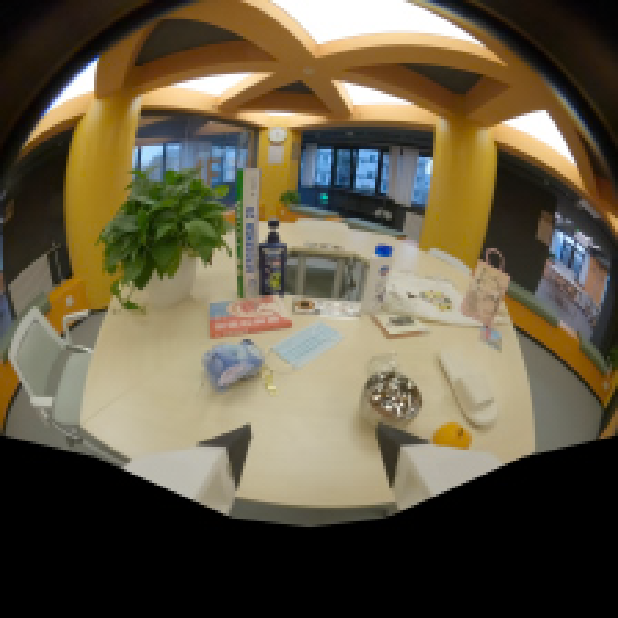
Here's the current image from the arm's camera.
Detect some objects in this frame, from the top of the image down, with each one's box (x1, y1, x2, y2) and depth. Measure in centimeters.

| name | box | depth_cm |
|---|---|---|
| green potted plant | [97, 168, 232, 312] | 43.2 |
| green potted plant | [279, 190, 301, 207] | 447.5 |
| dark blue pump bottle | [259, 218, 287, 295] | 65.9 |
| clear bottle | [361, 246, 392, 315] | 64.8 |
| white chair | [428, 248, 472, 276] | 139.1 |
| pink paper bag | [461, 248, 510, 328] | 69.9 |
| blue face mask | [273, 323, 342, 367] | 56.7 |
| blue pouch | [201, 339, 265, 392] | 40.5 |
| white slipper | [439, 350, 497, 425] | 38.4 |
| metal bowl | [361, 372, 422, 425] | 35.7 |
| orange fruit | [433, 422, 472, 450] | 30.5 |
| white chair | [124, 425, 251, 516] | 6.8 |

